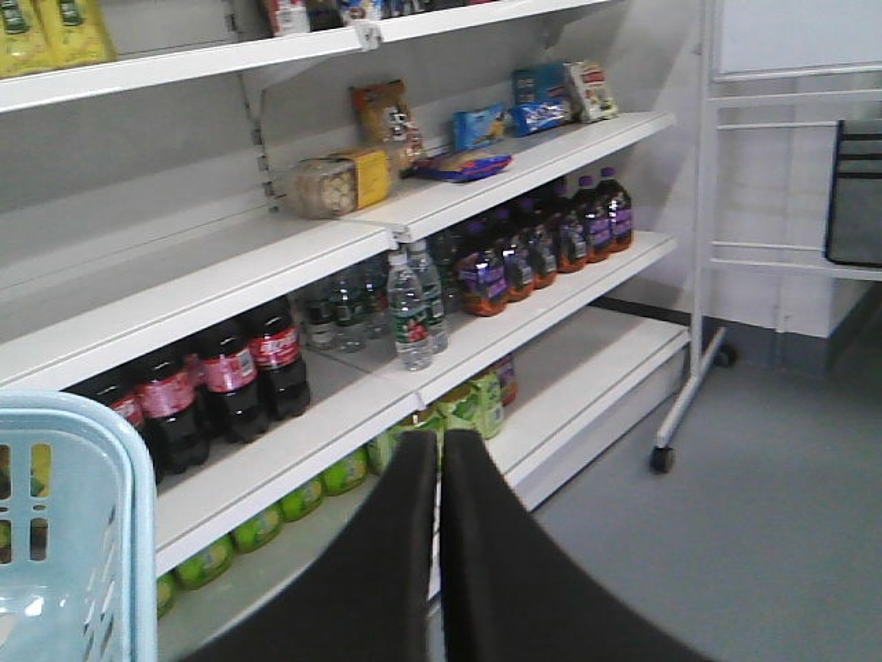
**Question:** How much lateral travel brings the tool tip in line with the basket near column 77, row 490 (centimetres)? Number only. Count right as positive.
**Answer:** -16.8

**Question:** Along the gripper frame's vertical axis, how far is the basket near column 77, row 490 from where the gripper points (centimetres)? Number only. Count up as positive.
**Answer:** -12.5

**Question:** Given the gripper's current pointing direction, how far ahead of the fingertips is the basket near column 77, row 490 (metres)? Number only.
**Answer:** 0.173

